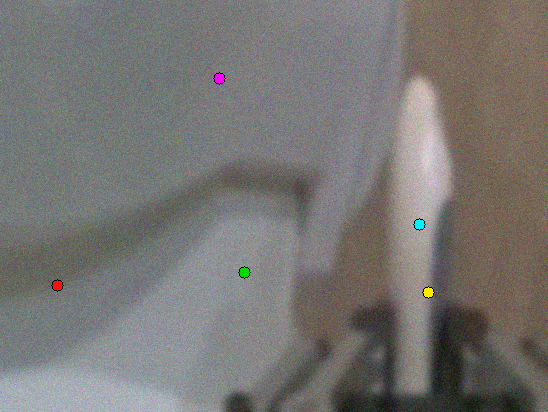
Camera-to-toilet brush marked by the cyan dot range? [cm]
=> 19.3 centimetres
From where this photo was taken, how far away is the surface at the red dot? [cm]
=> 25.4 centimetres
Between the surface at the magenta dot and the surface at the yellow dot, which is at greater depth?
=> The surface at the magenta dot
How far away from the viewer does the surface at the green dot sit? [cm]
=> 28.8 centimetres
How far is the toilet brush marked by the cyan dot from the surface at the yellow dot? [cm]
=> 1.7 centimetres
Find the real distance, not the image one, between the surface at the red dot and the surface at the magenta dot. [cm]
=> 8.6 centimetres
